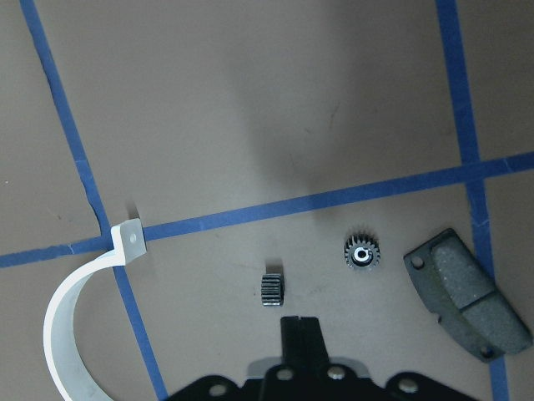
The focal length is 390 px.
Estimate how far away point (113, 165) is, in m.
0.273
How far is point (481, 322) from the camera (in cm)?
24.9
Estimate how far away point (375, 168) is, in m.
0.244
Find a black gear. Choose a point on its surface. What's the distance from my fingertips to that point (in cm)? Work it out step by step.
Where the fingertips would meet: at (299, 340), depth: about 16.0 cm
Black gear: at (362, 251), depth: about 25.6 cm
Forward = object depth - fingertip depth = 25.6 - 16.0 = 9.6 cm
Right of the fingertips: about 4.9 cm
Down from the fingertips: about -2.5 cm
Distance = sqrt(forward^2 + right^2 + down^2) = sqrt(9.6^2 + 4.9^2 + (-2.5)^2) = 11.1 cm
